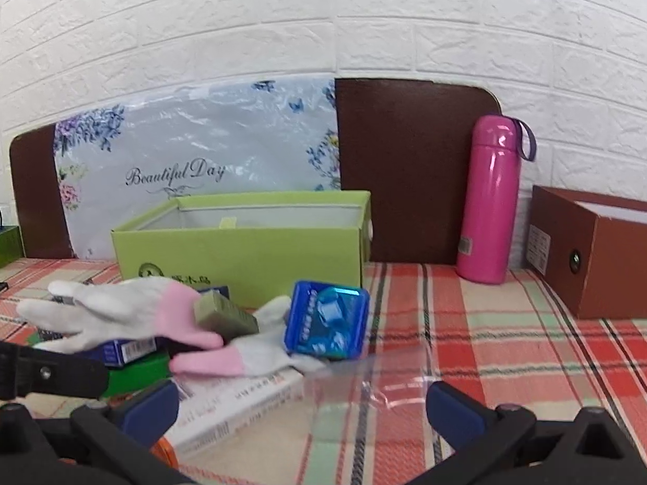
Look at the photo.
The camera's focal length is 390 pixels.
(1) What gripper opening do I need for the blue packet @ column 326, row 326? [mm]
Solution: 61 millimetres.
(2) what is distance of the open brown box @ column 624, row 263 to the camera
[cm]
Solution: 29.5 centimetres.
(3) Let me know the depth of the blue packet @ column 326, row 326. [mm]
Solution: 290 millimetres.
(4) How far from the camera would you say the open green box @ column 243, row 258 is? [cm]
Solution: 38.5 centimetres.
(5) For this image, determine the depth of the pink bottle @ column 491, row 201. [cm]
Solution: 40.1 centimetres.
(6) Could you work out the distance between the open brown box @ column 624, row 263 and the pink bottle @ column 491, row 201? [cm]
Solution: 17.2 centimetres.
